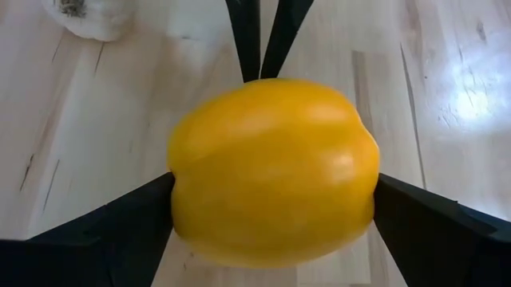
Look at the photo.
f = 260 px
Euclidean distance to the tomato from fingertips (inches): 1
